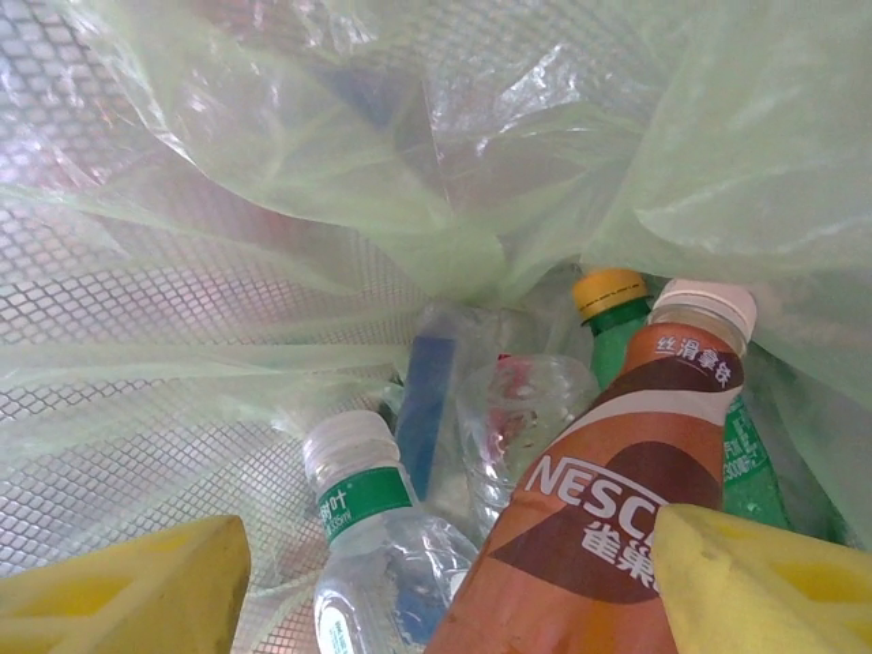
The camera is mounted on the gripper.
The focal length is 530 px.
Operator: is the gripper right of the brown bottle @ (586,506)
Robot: no
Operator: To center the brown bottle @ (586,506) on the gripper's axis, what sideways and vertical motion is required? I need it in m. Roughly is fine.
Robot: 0.03 m to the right, 0.02 m down
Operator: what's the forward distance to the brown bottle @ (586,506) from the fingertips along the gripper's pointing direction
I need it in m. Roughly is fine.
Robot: 0.03 m
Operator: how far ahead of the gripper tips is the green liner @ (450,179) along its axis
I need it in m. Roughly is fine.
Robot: 0.08 m
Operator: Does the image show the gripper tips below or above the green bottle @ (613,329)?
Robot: below
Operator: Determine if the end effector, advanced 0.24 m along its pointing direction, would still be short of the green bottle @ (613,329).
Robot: no
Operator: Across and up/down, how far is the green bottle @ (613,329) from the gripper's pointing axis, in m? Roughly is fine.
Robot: 0.07 m to the right, 0.02 m down
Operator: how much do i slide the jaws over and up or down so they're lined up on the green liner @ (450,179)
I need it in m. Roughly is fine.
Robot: 0.00 m to the right, 0.05 m up
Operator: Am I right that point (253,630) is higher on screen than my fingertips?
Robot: no
